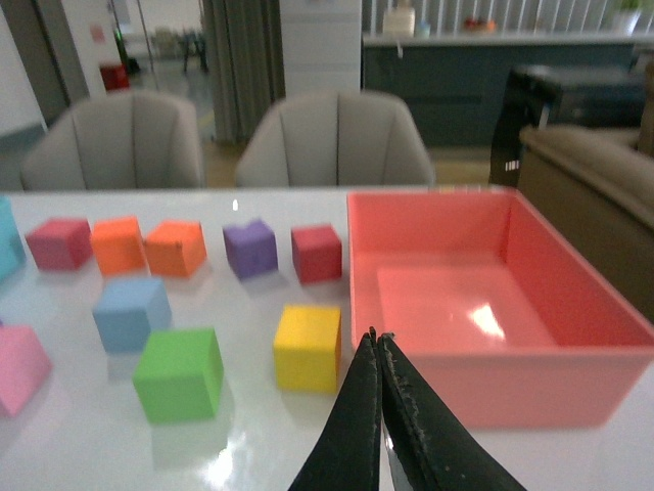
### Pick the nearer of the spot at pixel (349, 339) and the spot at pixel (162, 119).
the spot at pixel (349, 339)

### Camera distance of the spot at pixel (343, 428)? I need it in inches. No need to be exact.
3 inches

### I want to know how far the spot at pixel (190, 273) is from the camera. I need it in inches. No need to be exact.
23 inches

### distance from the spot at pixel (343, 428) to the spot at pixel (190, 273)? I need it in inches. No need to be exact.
22 inches

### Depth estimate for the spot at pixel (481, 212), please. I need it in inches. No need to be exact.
23 inches

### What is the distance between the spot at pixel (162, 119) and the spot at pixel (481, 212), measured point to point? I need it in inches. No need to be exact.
34 inches

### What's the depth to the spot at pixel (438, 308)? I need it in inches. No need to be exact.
20 inches

